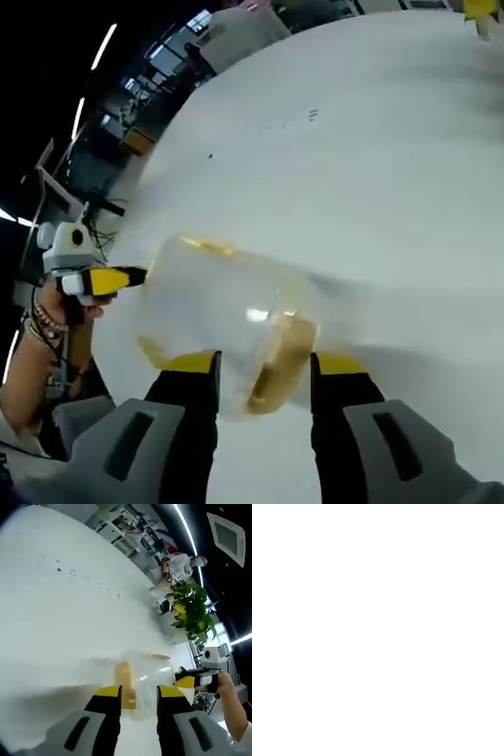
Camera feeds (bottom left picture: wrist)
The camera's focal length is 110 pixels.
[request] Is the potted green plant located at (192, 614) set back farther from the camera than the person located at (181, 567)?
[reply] no
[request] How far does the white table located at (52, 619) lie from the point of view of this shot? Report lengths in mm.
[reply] 150mm or so.
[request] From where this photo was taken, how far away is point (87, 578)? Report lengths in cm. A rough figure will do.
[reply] The camera is 26cm from point (87, 578).
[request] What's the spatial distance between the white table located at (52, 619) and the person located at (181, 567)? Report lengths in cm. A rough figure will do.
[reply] Somewhere around 140cm.
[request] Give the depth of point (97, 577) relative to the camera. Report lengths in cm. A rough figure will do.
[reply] About 30cm.
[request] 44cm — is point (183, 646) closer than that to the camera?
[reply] no
